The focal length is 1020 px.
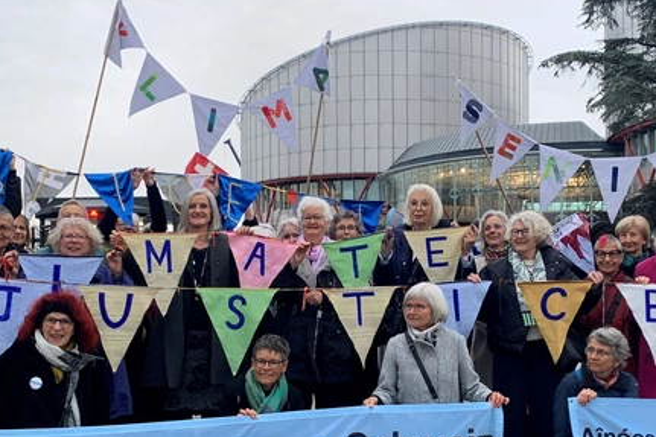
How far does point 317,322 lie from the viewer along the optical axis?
7.06 metres

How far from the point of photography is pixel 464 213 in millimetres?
8642

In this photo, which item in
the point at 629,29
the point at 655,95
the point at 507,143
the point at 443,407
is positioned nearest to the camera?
the point at 443,407

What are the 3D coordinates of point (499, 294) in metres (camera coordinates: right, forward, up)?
(1.21, 7.12, -0.54)

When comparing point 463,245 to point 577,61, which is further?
point 577,61

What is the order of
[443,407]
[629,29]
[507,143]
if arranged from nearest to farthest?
1. [443,407]
2. [507,143]
3. [629,29]

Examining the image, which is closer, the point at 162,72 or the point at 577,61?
the point at 162,72

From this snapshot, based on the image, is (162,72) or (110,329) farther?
(162,72)

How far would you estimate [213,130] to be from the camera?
10.8m

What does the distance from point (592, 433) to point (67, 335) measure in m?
3.27

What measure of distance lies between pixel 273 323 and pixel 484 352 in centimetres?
166

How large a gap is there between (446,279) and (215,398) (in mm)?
1899

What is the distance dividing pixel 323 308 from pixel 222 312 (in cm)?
76

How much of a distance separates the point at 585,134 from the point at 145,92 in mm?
56932

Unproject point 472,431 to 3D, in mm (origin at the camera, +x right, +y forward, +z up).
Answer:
(919, 6418, -1353)

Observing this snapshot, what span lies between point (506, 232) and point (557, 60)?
2421 cm

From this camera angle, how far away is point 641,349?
707 centimetres

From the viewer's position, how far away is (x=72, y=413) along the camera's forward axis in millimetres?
6276

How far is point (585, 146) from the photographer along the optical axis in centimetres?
5738

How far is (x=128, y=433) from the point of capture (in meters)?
6.11

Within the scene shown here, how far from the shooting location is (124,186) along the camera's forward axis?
9.80 m

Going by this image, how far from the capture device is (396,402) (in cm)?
661

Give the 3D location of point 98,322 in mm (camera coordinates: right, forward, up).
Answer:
(-1440, 6495, -653)
